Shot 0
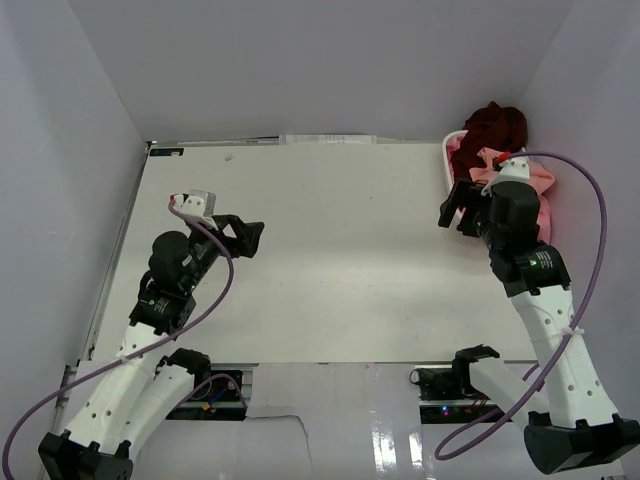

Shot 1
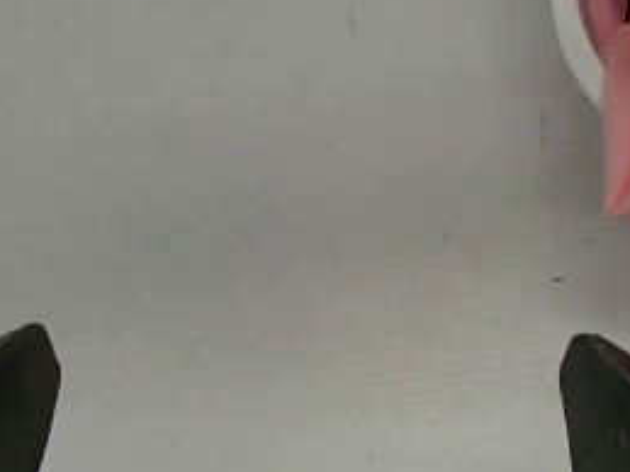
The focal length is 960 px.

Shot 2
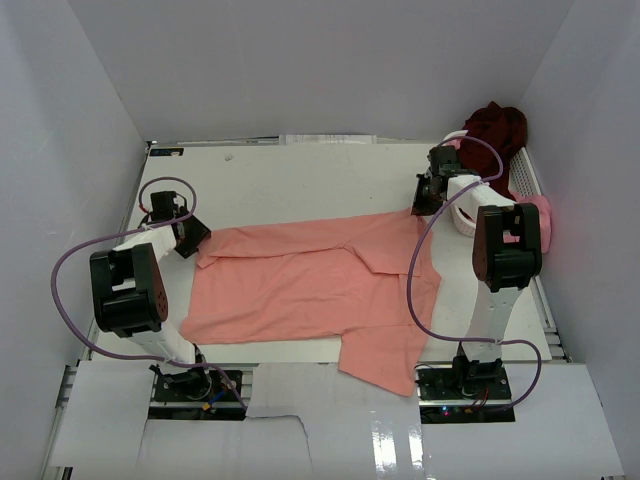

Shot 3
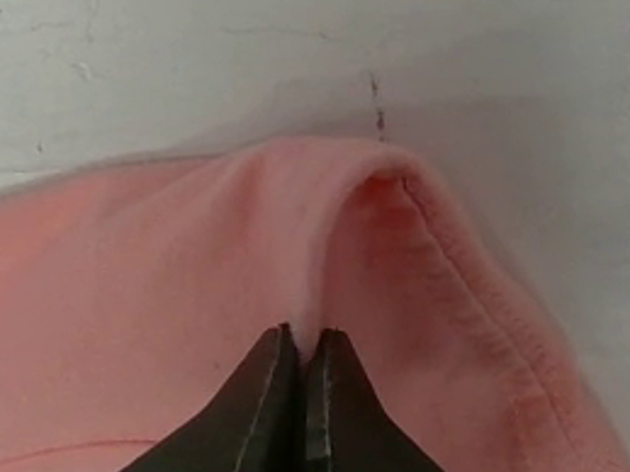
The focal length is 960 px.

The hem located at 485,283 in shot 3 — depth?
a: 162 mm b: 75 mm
a
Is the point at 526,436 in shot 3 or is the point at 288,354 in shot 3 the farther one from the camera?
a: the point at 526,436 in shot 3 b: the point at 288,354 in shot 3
a
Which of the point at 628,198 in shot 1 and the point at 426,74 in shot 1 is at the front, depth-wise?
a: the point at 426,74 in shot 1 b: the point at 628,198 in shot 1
b
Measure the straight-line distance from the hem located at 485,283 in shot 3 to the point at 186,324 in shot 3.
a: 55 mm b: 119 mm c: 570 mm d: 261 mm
a
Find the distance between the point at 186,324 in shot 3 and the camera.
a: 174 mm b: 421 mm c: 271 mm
a
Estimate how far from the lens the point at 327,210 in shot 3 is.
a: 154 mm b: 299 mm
a
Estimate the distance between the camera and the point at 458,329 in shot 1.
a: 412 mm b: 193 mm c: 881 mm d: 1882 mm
a
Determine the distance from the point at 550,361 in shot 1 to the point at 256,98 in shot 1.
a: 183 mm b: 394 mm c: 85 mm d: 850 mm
a
